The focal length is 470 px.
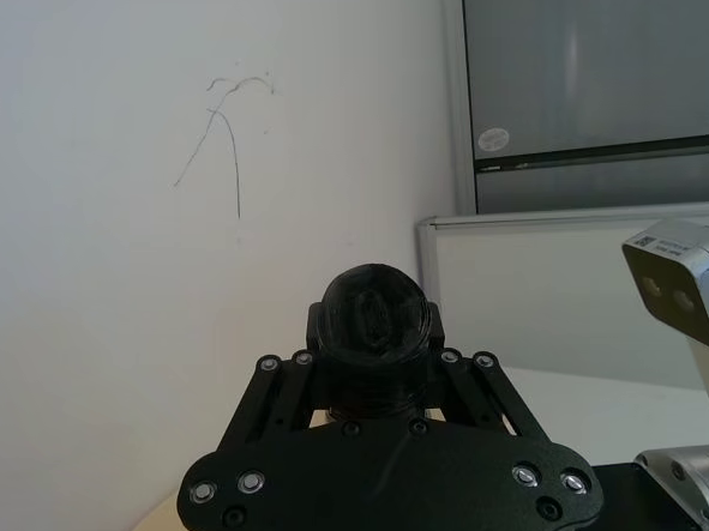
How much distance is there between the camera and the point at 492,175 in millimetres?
1269

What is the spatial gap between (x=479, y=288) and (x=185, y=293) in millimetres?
686

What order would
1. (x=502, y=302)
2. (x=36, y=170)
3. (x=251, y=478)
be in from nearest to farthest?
(x=251, y=478)
(x=36, y=170)
(x=502, y=302)

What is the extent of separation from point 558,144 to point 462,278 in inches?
18.60

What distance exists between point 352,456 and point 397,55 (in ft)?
2.69

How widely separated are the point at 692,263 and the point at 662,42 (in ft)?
3.75

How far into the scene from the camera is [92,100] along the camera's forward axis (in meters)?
0.34

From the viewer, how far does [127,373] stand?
15.73 inches

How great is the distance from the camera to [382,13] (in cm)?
75.0

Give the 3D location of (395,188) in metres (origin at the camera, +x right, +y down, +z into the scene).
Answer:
(0.074, -0.139, 0.860)

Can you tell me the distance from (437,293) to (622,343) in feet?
1.20

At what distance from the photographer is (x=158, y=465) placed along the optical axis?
1.442ft

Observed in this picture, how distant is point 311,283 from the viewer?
0.62 meters

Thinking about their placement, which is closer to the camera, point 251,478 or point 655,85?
point 251,478

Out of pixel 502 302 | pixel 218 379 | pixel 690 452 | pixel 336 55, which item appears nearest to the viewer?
pixel 690 452

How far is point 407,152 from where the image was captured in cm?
90.4

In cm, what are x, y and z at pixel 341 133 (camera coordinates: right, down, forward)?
(-1.8, -18.2, 65.4)

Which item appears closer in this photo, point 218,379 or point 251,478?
point 251,478

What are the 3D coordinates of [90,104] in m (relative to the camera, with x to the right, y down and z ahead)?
(-0.187, -0.114, 0.335)

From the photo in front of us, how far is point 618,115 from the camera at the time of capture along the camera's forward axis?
110.3 centimetres

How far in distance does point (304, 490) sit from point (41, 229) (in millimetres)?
301

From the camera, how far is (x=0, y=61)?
28.4 centimetres

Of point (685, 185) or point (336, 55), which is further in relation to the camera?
point (685, 185)
